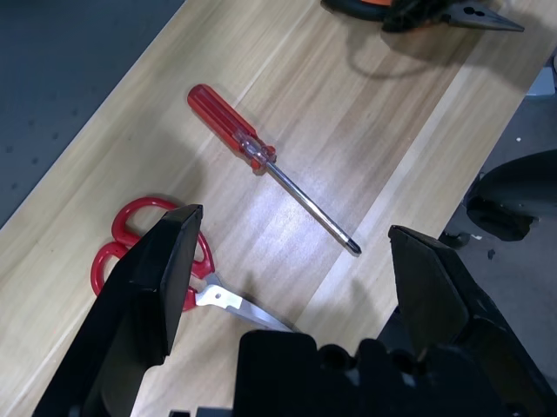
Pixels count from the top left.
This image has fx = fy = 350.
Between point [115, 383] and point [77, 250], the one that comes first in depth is point [115, 383].
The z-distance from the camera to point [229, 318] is 0.250 metres.
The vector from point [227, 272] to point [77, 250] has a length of 0.127 metres.
